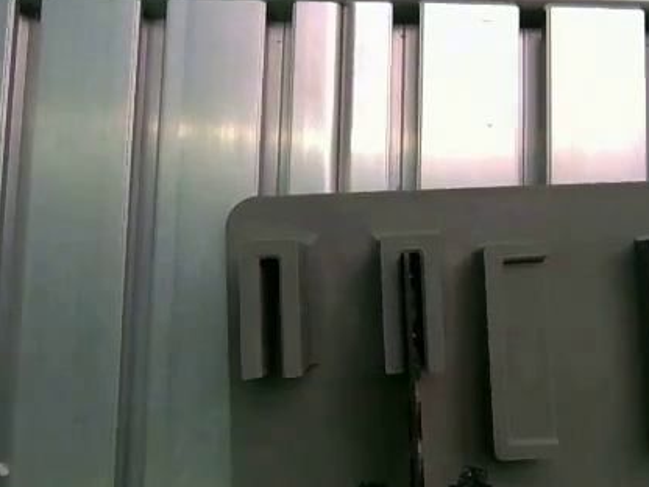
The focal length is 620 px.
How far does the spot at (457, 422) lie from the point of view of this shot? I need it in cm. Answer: About 17.5 cm from the camera.
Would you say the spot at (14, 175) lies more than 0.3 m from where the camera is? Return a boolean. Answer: false
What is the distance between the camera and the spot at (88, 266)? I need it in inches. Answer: The spot at (88, 266) sits about 7.5 in away.
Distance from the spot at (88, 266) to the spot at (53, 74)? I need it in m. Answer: Around 0.060 m.
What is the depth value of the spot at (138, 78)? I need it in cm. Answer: About 19.4 cm.
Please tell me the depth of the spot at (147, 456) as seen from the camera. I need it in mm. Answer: Somewhere near 186 mm.
